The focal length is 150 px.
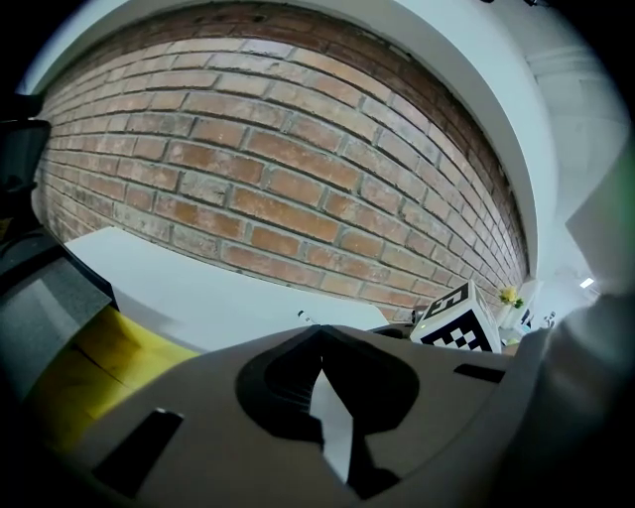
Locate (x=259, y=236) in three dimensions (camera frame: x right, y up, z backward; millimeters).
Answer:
(-123, 35, -298)

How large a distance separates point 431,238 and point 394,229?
5.67 inches

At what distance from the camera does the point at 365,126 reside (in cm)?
25.2

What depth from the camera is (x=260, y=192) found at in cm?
26.9

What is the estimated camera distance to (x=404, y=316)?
468 mm

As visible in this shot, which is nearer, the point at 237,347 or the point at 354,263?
the point at 237,347

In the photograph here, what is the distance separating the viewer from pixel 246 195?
0.266m

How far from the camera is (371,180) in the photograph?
0.295m

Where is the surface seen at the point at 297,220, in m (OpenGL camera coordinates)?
(-0.044, 0.067, -0.300)

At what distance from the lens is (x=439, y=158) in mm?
296

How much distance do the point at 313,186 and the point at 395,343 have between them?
28.5 cm

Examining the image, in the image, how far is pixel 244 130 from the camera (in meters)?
0.221

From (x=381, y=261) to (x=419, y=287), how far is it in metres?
0.200

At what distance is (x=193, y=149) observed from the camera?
0.211m

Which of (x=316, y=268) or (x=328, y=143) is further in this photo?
(x=316, y=268)

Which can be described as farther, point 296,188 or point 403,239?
point 403,239

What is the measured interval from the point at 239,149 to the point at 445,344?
1.325ft

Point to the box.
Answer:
(89,347)
